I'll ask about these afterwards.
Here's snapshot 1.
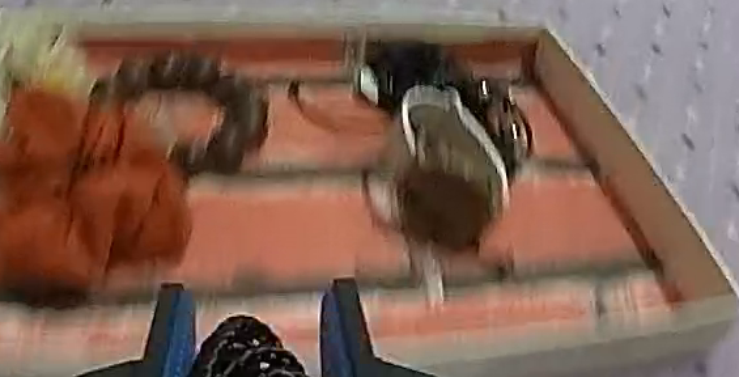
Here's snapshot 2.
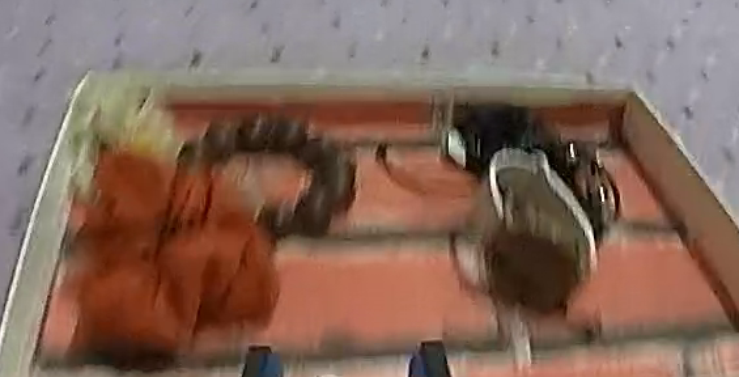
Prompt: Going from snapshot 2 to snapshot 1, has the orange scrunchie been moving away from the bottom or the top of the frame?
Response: The bottom

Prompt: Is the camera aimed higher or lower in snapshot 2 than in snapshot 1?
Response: Higher

